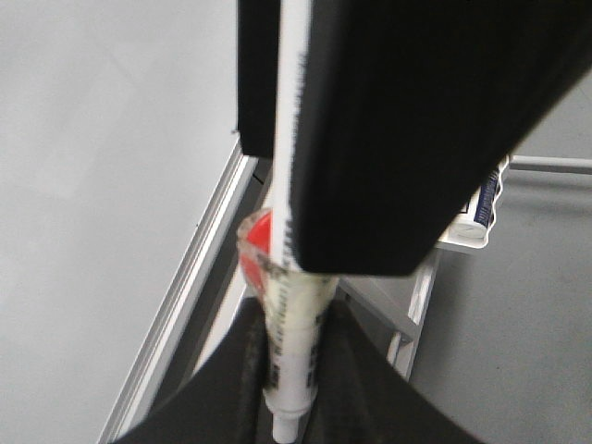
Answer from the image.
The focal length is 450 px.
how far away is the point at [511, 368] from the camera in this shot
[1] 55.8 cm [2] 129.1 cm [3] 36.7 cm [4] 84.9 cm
4
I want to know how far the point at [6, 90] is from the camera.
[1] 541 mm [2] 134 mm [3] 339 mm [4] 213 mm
4
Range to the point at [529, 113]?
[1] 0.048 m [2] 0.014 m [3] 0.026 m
1
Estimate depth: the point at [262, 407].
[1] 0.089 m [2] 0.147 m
1
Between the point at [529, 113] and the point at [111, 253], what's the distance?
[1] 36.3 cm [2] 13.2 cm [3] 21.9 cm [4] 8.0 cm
3
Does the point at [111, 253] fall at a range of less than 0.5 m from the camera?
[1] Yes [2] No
1
